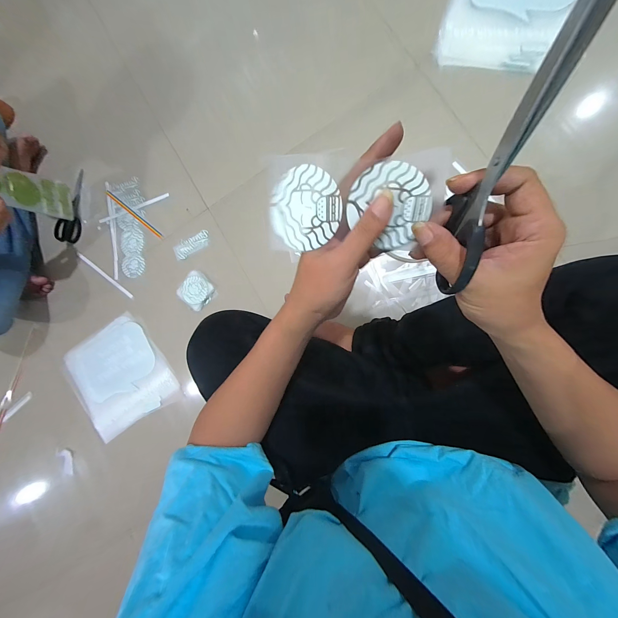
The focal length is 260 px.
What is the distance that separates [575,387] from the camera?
244 millimetres

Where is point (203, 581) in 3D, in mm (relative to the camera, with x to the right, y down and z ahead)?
(-76, 196, 188)

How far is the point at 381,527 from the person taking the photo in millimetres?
279

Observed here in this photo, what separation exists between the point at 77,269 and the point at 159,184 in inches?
13.66

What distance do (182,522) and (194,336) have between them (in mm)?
237

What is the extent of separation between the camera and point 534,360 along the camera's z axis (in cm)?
24.0

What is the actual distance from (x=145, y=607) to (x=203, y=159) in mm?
786

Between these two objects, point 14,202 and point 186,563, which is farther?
point 14,202

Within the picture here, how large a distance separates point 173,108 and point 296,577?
0.993m

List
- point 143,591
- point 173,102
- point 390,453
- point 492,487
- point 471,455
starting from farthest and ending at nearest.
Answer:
point 173,102 → point 390,453 → point 471,455 → point 492,487 → point 143,591

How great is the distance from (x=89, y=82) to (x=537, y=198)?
3.891ft

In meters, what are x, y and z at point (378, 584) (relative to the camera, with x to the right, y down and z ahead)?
(0.053, 0.209, 0.199)

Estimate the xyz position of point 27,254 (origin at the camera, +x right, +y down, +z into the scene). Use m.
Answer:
(-0.772, -0.148, 0.720)

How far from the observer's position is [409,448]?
0.360 m

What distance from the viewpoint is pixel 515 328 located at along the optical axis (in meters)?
0.228

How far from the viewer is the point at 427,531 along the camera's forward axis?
261 mm

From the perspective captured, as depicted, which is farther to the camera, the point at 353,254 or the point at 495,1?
the point at 495,1

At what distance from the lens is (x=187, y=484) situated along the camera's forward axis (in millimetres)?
277

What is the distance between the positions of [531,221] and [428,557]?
11.57 inches

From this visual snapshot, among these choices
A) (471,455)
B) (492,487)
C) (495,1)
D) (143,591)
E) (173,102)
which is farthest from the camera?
(173,102)

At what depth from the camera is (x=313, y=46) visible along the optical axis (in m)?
0.647

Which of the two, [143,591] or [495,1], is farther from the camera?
[495,1]

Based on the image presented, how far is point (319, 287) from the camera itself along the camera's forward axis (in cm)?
23.7
